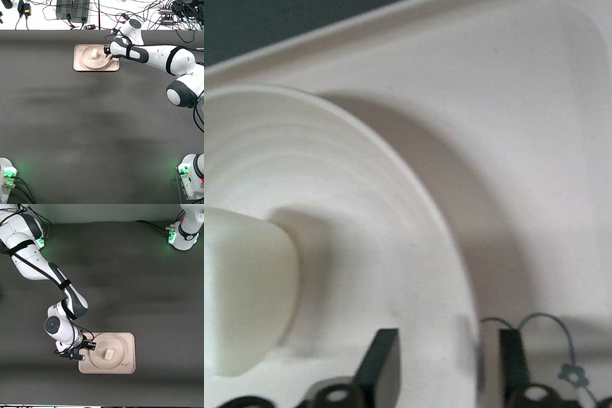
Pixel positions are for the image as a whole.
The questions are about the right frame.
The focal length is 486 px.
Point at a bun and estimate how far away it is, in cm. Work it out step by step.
Location: (227, 289)
Edge pixels: (228, 210), (228, 377)
Size in pixels = 377 - 210 = 167 px
Physical size ≈ 6.0 cm
Distance = focal length · physical size / size in pixels = 486 · 6.0 / 167 = 17.5 cm
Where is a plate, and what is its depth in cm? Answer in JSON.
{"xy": [314, 130], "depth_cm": 19.1}
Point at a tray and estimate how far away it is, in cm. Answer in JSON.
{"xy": [566, 140], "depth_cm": 16.3}
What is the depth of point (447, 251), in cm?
18.0
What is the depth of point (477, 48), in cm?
17.5
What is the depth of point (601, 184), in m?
0.159
